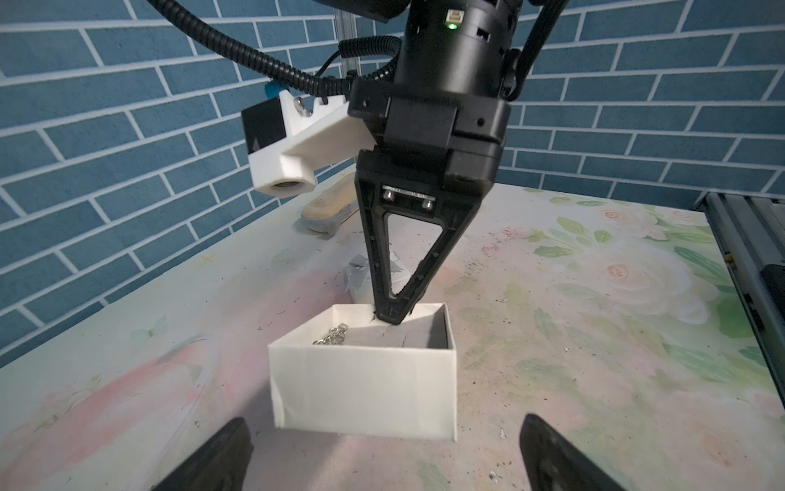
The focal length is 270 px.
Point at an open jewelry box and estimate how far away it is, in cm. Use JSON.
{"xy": [364, 381], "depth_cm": 9.3}
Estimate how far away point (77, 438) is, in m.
0.251
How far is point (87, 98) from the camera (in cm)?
35.3
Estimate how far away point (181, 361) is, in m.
0.306
